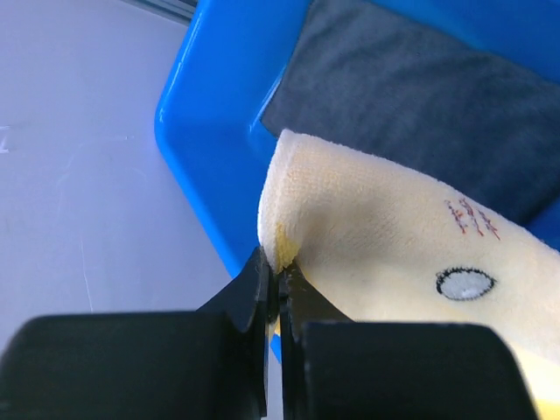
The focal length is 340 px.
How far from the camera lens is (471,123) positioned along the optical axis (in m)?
0.275

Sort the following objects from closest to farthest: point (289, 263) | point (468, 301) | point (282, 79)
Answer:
1. point (289, 263)
2. point (468, 301)
3. point (282, 79)

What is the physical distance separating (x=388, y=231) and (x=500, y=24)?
210 millimetres

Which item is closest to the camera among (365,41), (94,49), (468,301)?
(468,301)

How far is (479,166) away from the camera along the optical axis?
274mm

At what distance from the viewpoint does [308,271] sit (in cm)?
14.5

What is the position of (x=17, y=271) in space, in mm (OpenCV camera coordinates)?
(-236, 52, 301)

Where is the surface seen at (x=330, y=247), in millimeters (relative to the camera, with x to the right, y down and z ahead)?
(20, 14, 142)

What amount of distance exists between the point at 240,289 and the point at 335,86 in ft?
1.045

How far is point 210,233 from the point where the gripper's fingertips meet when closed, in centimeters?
20.8

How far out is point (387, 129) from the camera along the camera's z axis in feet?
1.068

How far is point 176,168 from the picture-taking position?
381mm

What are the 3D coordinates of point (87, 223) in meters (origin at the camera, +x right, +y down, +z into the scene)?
(-0.198, 0.011, 0.346)

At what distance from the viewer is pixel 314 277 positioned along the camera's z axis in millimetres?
147

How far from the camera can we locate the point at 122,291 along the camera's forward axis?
0.367m

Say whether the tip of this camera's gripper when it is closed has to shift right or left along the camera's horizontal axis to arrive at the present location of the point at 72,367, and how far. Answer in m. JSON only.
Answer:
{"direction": "left", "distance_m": 0.017}

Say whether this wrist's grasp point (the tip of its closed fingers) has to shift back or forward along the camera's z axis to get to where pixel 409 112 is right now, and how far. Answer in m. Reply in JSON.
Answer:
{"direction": "forward", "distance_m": 0.160}

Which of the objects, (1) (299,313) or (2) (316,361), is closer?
(2) (316,361)

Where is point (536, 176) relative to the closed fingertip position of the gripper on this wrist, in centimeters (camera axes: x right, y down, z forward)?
(19.2, -4.7, 10.1)

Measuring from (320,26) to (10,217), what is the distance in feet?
1.160

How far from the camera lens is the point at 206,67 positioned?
0.373 m

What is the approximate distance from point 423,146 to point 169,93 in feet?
0.886

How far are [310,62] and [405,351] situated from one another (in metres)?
0.395

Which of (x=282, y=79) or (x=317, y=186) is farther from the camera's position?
(x=282, y=79)

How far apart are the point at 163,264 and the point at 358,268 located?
0.310m

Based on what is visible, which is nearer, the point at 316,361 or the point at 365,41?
the point at 316,361

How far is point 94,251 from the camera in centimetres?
35.0
